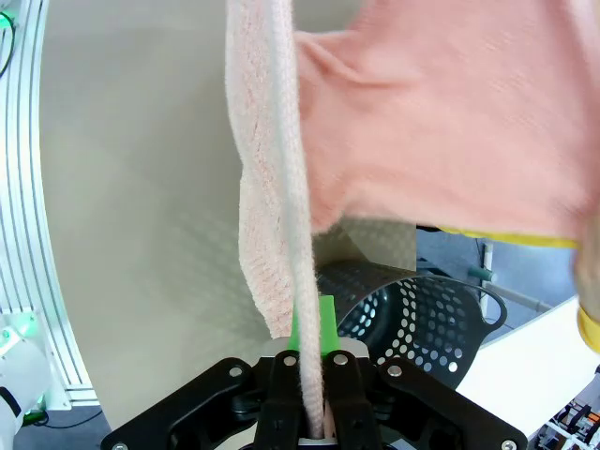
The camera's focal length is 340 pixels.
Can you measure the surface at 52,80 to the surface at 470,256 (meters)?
1.993
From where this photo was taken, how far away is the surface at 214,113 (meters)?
0.453
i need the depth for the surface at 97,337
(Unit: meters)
0.447
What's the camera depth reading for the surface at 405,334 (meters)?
0.546
